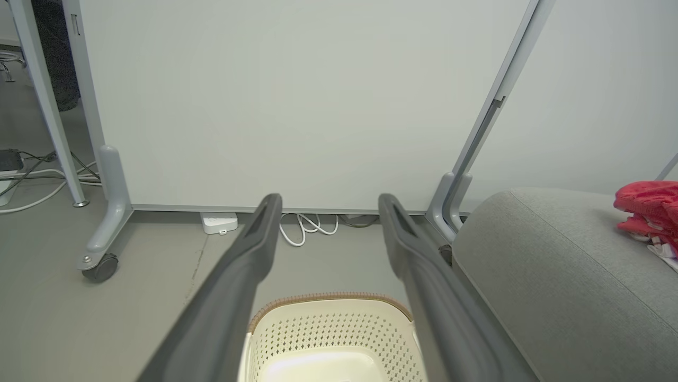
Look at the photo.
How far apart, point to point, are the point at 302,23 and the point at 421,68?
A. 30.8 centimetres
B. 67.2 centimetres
A.
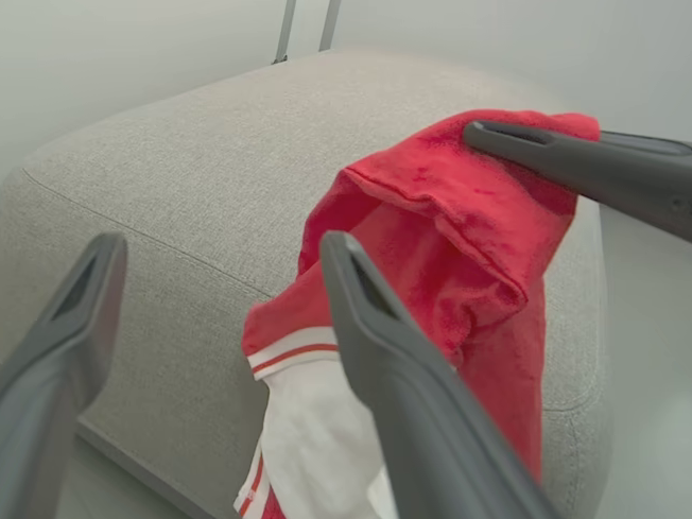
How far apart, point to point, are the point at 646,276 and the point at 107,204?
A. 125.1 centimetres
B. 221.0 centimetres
A.
